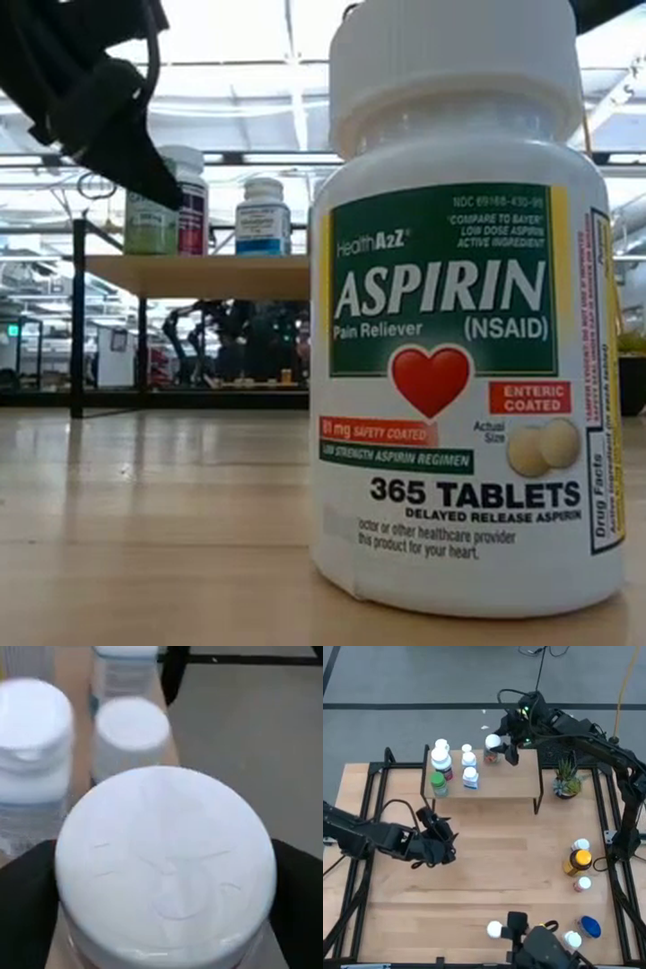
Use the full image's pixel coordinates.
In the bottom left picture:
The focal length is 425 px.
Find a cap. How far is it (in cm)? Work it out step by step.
Position in the image: (88, 936)
Opposite edges: (59, 891), (275, 891)
Size in the image = 275 - 59 = 216 px
True size ≈ 4.4 cm
Distance from the camera = focal length · true size / size in the image = 425 · 4.4 / 216 = 8.7 cm
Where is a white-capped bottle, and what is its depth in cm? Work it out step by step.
Position in the image: (163, 866)
Opposite edges: (59, 891), (275, 891)
Size in the image = 275 - 59 = 216 px
True size ≈ 4.4 cm
Distance from the camera = focal length · true size / size in the image = 425 · 4.4 / 216 = 8.7 cm
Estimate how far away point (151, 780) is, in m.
0.10
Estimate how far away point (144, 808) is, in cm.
9.7
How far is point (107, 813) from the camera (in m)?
0.10
